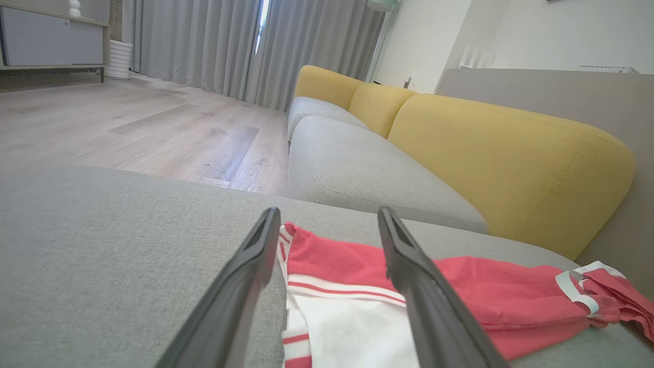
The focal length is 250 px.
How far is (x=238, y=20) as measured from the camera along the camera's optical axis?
3002 mm

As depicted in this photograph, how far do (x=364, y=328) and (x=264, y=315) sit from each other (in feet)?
0.26

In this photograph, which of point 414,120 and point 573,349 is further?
point 414,120

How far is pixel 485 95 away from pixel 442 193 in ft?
3.04

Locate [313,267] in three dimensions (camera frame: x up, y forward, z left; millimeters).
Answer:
(-67, 229, 12)

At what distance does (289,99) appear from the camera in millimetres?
3457

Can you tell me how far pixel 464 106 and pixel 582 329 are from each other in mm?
1000

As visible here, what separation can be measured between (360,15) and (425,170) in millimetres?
3076

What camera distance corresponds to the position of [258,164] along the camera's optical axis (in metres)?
1.50

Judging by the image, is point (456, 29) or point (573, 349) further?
point (456, 29)

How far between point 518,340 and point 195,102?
9.546 feet

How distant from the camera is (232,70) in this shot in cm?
323.8

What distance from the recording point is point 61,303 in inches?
6.41

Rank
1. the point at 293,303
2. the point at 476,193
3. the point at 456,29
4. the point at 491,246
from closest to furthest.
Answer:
the point at 293,303, the point at 491,246, the point at 476,193, the point at 456,29

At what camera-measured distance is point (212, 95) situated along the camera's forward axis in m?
3.10

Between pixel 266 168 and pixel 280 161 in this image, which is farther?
pixel 280 161

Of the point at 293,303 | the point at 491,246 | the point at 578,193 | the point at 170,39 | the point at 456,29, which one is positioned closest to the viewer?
the point at 293,303

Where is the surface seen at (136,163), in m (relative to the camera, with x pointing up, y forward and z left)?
(0.141, 1.103, 0.855)

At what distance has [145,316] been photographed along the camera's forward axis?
172 millimetres

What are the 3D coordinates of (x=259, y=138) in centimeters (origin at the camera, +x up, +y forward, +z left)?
(44.5, 198.2, 53.0)

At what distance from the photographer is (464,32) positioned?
1624 mm

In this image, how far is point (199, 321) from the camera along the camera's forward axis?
0.06m

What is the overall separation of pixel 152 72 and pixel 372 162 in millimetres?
3631
